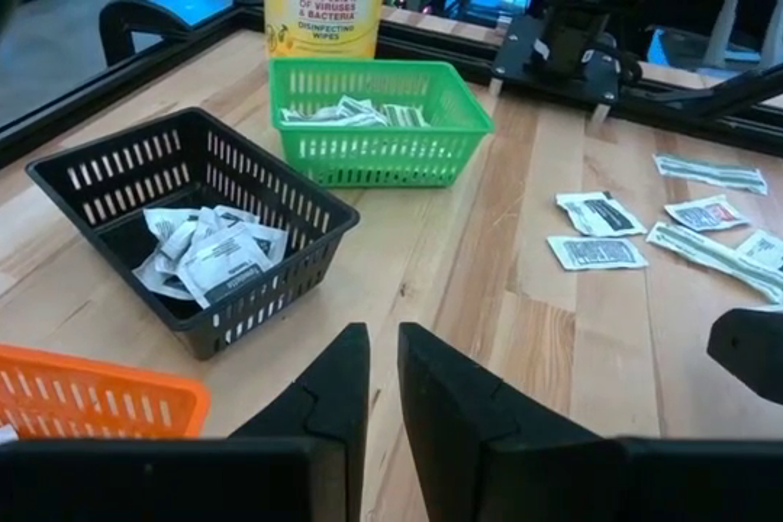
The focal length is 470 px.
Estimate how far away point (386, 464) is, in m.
0.213
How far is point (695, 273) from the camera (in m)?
0.322
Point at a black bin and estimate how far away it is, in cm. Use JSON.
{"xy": [180, 161], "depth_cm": 32.6}
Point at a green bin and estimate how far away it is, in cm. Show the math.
Position in the image: (347, 157)
Opposite edges: (273, 122), (492, 122)
Size in the image = 492 − 273 = 219 px
True size ≈ 15.3 cm
Distance = focal length × true size ÷ size in the image = 470 × 15.3 ÷ 219 = 32.8 cm
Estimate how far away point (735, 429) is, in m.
0.239
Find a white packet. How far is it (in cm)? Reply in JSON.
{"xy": [582, 253], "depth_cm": 32.5}
